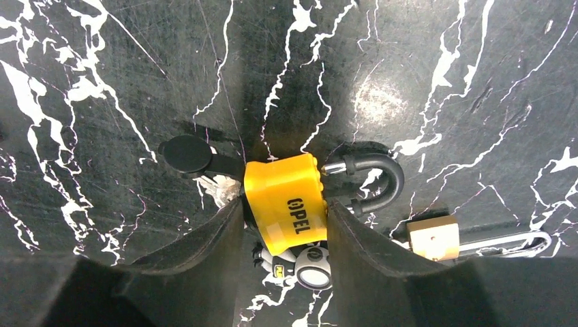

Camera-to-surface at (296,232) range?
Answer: 14.5 centimetres
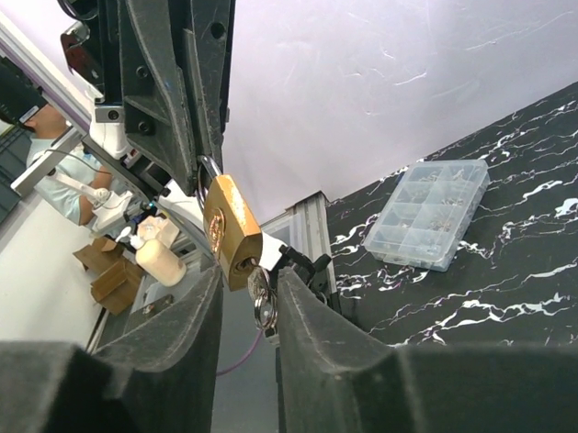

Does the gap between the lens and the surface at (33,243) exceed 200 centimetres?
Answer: yep
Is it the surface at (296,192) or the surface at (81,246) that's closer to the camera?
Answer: the surface at (296,192)
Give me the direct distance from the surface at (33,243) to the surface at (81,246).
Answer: 35.4 centimetres
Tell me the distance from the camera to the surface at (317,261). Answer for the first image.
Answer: 17.2 centimetres
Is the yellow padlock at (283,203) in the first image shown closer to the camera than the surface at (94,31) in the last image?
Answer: yep
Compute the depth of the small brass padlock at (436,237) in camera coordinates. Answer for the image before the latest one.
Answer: 16.8 centimetres
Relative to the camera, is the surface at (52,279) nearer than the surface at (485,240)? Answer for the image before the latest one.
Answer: yep
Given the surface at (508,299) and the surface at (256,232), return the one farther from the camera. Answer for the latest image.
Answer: the surface at (508,299)
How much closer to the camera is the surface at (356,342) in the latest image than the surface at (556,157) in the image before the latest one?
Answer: 6.9 centimetres
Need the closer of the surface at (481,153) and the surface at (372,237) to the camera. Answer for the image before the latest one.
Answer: the surface at (372,237)
